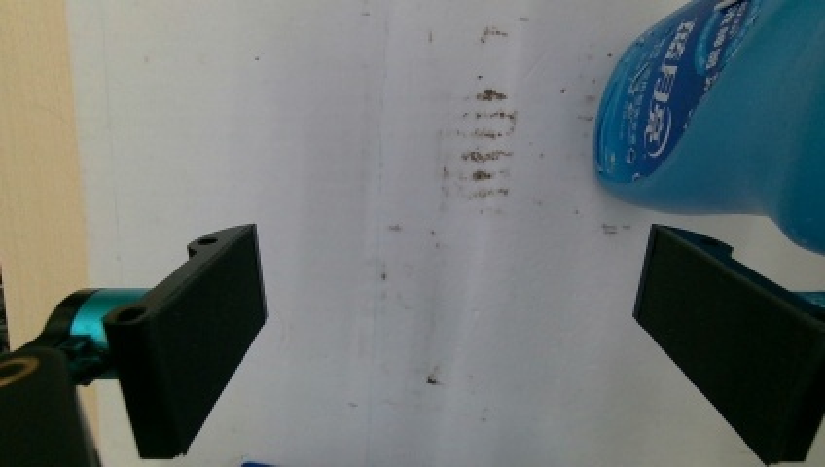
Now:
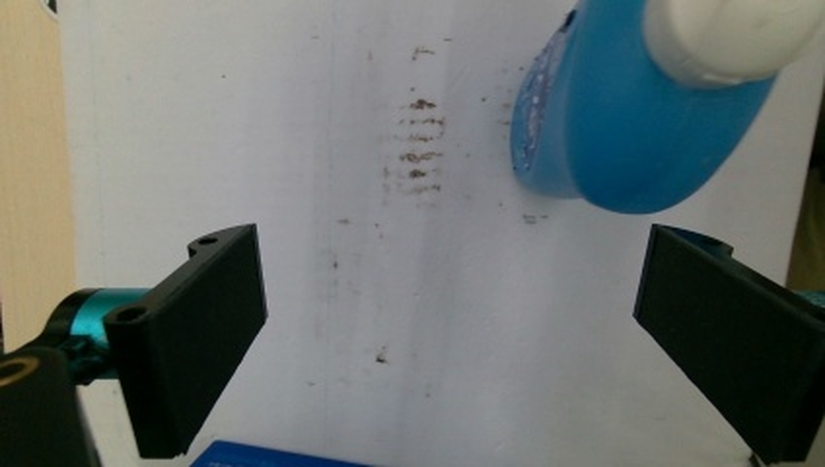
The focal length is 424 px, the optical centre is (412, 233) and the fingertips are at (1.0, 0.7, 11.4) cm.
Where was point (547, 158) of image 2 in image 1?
[694, 173]
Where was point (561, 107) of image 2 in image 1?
[759, 104]
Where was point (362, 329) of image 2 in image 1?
[412, 347]
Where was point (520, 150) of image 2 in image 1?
[619, 154]
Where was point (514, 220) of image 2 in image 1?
[592, 230]
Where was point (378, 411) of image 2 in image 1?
[427, 436]
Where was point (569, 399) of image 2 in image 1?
[642, 428]
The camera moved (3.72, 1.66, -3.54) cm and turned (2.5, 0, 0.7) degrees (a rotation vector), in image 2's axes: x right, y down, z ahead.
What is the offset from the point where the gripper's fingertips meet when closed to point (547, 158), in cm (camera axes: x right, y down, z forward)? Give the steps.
Same point in image 1: (694, 173)
Lens distortion: small
With the camera's turn undone = (694, 173) rotated by (-2.5, 0, -0.7) degrees = (692, 188)
Parallax in x = 692 - 547 = 145 px
Pixels from centre = 692 - 412 = 280 px
Depth = (focal length * move right - pixels from centre * move ahead) / parallax = (424 * 3.72 - 280 * (-3.54)) / 145 = (1577.28 - (-991.2)) / 145 = 2568.48 / 145 = 17.7 cm
Right of the camera = (x - centre x) * depth / focal length = (547 - 412) * 17.7 / 424 = 5.6 cm
Down from the camera = (y - centre y) * depth / focal length = (158 - 233) * 17.7 / 424 = -3.1 cm
Offset = (right, down, depth) - fingertips = (5.6, -3.1, 17.7) - (1.0, 0.7, 11.4) = (4.6, -3.8, 6.3) cm
Would the fingertips close on that exact spot? no
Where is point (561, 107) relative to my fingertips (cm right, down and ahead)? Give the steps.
Same point in image 1: (759, 104)
Lens distortion: small
With the camera's turn undone = (759, 104) rotated by (-2.5, 0, -0.7) degrees = (753, 120)
Parallax in x = 753 - 561 = 192 px
Pixels from centre = 753 - 412 = 341 px
Depth = (focal length * move right - pixels from centre * move ahead) / parallax = (424 * 3.72 - 341 * (-3.54)) / 192 = (1577.28 - (-1207.14)) / 192 = 2784.42 / 192 = 14.5 cm
Right of the camera = (x - centre x) * depth / focal length = (561 - 412) * 14.5 / 424 = 5.1 cm
Down from the camera = (y - centre y) * depth / focal length = (107 - 233) * 14.5 / 424 = -4.3 cm
Offset = (right, down, depth) - fingertips = (5.1, -4.3, 14.5) - (1.0, 0.7, 11.4) = (4.1, -5.0, 3.1) cm
Would the fingertips close on that exact spot? no
